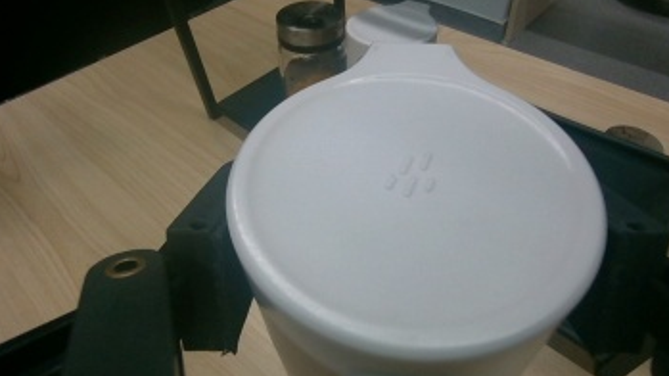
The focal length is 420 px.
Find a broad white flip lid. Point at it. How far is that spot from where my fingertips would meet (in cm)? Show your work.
Where the fingertips would meet: at (391, 178), depth ≈ 11.2 cm
Broad white flip lid: at (416, 211), depth ≈ 7.2 cm
Ahead = object depth − fingertip depth = 7.2 − 11.2 = -4.0 cm
Right of the fingertips ≈ 0.1 cm
Down from the fingertips ≈ 0.4 cm
Straight-line distance = √(ahead² + right² + down²) = √((-4.0)² + 0.1² + 0.4²) = 4.0 cm
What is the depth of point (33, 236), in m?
0.391
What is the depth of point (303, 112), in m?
0.089
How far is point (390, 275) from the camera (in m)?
0.064
